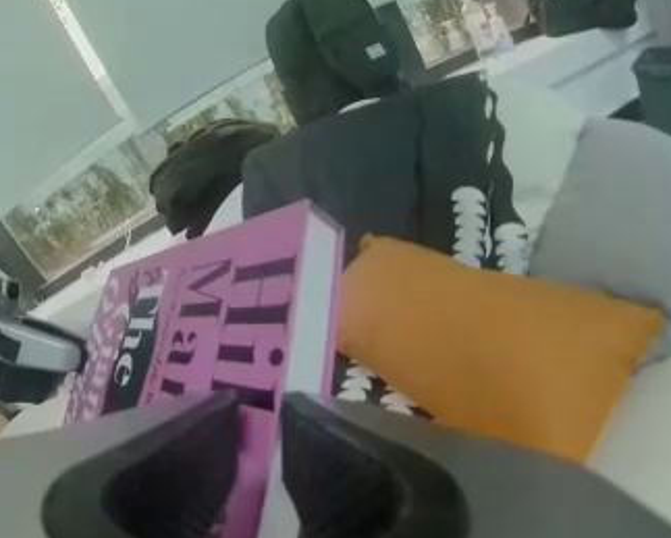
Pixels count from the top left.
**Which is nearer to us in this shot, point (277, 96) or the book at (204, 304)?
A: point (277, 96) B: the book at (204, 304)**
B: the book at (204, 304)

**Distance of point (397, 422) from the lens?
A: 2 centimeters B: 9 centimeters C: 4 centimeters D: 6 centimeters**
B: 9 centimeters

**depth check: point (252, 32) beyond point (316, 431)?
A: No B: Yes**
B: Yes

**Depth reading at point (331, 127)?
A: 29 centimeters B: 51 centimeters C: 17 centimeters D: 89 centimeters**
B: 51 centimeters

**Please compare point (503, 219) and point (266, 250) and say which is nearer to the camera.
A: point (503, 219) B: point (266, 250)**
B: point (266, 250)

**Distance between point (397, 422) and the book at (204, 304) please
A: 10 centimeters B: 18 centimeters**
A: 10 centimeters

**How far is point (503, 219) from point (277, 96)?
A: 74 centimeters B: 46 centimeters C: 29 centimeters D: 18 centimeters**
A: 74 centimeters

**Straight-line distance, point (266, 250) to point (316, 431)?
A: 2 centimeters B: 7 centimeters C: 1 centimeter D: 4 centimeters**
B: 7 centimeters

